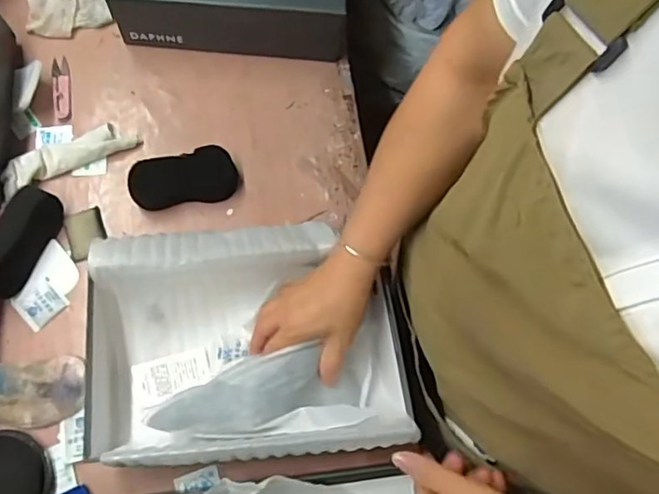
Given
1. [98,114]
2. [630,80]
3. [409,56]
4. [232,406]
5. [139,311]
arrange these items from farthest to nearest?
[409,56], [98,114], [139,311], [232,406], [630,80]

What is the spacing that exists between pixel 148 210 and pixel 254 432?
283 millimetres

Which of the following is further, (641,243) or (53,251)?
(53,251)

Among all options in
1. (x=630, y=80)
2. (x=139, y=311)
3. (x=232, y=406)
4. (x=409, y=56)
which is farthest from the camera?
(x=409, y=56)

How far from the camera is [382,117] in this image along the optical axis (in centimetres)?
104.4

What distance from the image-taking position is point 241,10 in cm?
62.1

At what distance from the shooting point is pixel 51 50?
676 millimetres

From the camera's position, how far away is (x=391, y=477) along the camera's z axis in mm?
583

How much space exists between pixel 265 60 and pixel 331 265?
343 mm

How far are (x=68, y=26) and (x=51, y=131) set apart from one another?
0.518 feet

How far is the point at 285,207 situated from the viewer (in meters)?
0.66

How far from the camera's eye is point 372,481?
1.906 feet

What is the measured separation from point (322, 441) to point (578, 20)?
0.39 m

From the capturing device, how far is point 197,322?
591 mm

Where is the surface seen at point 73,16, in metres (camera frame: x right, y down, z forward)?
(-0.359, -0.323, 0.680)

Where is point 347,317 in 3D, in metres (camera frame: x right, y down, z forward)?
(0.012, 0.062, 0.517)

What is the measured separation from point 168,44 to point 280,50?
0.513 ft

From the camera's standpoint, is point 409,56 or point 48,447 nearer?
point 48,447

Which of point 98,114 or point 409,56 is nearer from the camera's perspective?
point 98,114

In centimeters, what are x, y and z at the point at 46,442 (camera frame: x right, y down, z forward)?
(-29.6, 20.2, 54.7)

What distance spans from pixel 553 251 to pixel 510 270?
0.130 ft

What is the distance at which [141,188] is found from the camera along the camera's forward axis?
24.19 inches

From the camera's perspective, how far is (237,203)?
2.134ft
